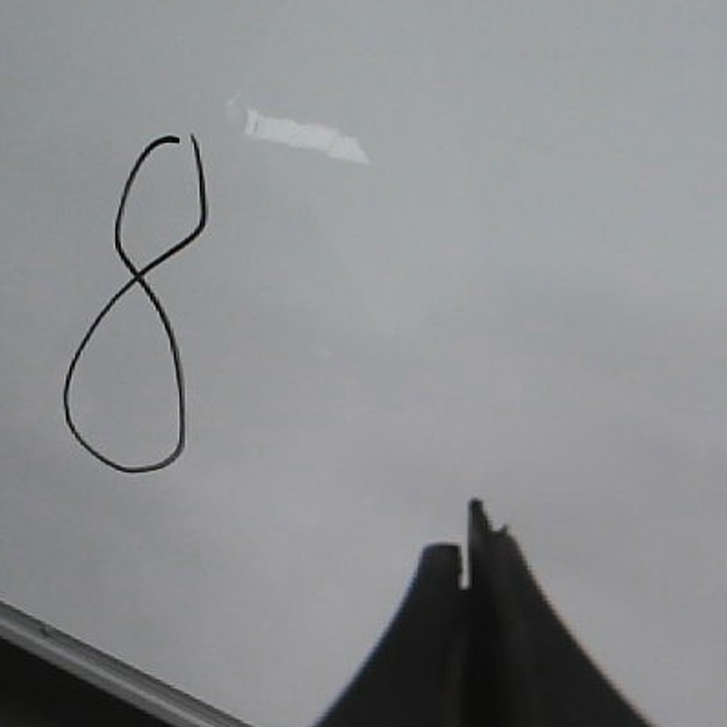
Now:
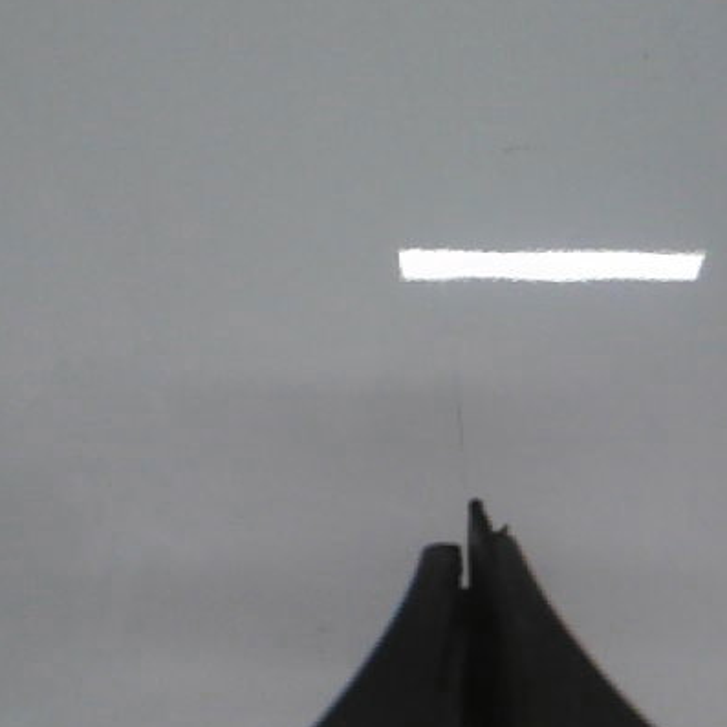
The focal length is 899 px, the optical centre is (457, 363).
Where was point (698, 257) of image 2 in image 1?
out of view
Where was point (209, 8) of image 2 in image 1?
[718, 203]
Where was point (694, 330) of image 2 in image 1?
out of view
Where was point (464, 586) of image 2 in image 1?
on the gripper
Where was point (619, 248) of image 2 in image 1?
out of view
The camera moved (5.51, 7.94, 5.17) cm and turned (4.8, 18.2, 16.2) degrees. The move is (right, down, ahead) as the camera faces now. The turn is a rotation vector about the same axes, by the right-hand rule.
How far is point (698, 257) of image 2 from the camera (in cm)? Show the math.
In image 1: out of view, so can't triangulate
Estimated depth ≈ 30.1 cm
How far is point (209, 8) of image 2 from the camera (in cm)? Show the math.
In image 1: (718, 203)
Lens distortion: small
With the camera's turn undone = (718, 203) rotated by (-4.8, -18.2, -16.2) degrees = (386, 259)
Shift in y = 259 - 8 = 251 px
Pixels from centre = 259 - 363 = -104 px
Depth = (focal length * move down - pixels from centre * move ahead) / shift = (899 * 7.94 - (-104) * 5.17) / 251 = (7138.06 - (-537.68)) / 251 = 7675.74 / 251 = 30.6 cm
